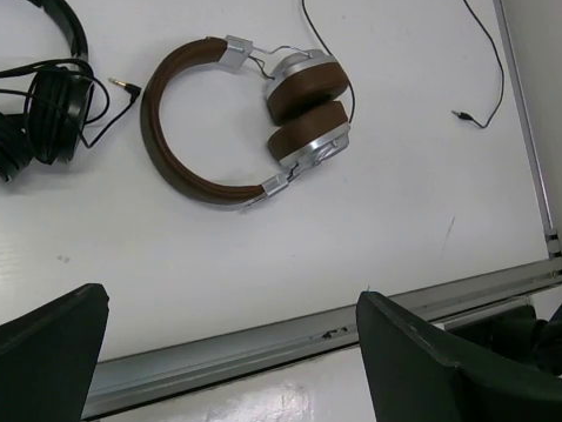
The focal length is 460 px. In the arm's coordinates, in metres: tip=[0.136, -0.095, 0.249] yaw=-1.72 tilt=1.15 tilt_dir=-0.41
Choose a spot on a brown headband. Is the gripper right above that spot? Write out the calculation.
Brown headband: at (202, 52)
Where the gripper would land: (79, 319)
Error right in the picture ≈ 0.080 m
Error up in the picture ≈ 0.240 m
Picture right, in the arm's axes = (cos(yaw), sin(yaw)) = (cos(-1.72), sin(-1.72)) = (-0.149, -0.989)
Picture up, in the arm's axes = (-sin(yaw), cos(yaw)) = (0.989, -0.149)
Move = error right · picture right + error up · picture up = 0.080 · (-0.149, -0.989) + 0.240 · (0.989, -0.149) = (0.225, -0.115) m
Target = tip + move = (0.136, -0.095) + (0.225, -0.115) = (0.361, -0.210) m
Length of the move = √(0.225² + (-0.115)²) = 0.253 m
Lined up (within 0.02 m)? 0.253 ≥ 0.02, so no
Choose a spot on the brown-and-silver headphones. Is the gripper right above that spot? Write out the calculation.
Brown-and-silver headphones: at (307, 85)
Where the gripper would land: (79, 319)
Error right in the picture ≈ 0.170 m
Error up in the picture ≈ 0.216 m
Picture right, in the arm's axes = (cos(yaw), sin(yaw)) = (cos(-1.72), sin(-1.72)) = (-0.149, -0.989)
Picture up, in the arm's axes = (-sin(yaw), cos(yaw)) = (0.989, -0.149)
Move = error right · picture right + error up · picture up = 0.170 · (-0.149, -0.989) + 0.216 · (0.989, -0.149) = (0.188, -0.200) m
Target = tip + move = (0.136, -0.095) + (0.188, -0.200) = (0.324, -0.295) m
Length of the move = √(0.188² + (-0.200)²) = 0.274 m
Lined up (within 0.02 m)? 0.274 ≥ 0.02, so no
